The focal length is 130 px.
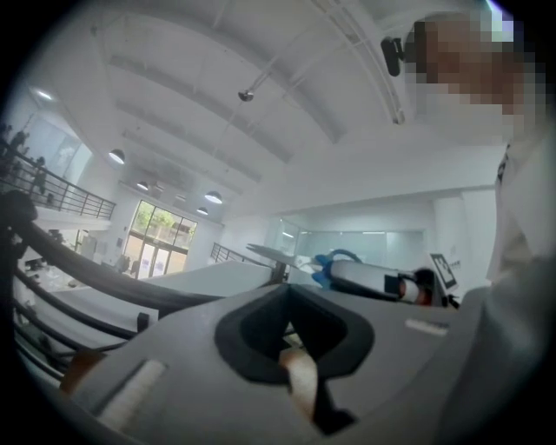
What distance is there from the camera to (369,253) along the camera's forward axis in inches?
125.77

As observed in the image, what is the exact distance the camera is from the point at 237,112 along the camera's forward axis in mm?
2340

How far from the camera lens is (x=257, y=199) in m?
4.21

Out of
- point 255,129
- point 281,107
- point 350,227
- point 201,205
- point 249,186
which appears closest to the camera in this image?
point 281,107

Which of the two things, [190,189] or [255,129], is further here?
[190,189]

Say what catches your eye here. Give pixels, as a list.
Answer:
- scissors (330,259)

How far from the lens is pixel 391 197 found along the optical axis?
1380mm

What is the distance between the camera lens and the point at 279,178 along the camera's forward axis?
3.65 metres

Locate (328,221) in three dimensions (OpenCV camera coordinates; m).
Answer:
(1.465, 0.050, 4.359)

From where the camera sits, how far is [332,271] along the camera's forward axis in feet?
0.43

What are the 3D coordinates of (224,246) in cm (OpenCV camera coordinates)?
(-289.4, 126.2, 579.4)

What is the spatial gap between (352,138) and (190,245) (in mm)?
8230

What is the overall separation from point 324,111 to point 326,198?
1648 millimetres

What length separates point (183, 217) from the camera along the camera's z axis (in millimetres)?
6190

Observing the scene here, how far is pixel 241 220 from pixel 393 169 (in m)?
5.11

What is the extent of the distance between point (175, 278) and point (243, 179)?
4024 mm

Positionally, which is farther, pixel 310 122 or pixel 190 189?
pixel 190 189

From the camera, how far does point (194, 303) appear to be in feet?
1.26
